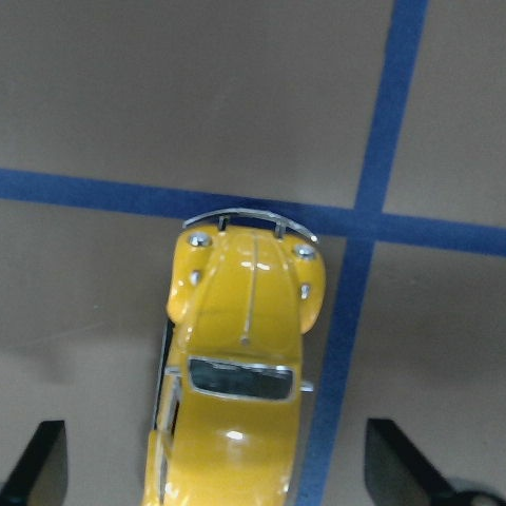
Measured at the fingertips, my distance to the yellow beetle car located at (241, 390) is 28 mm.
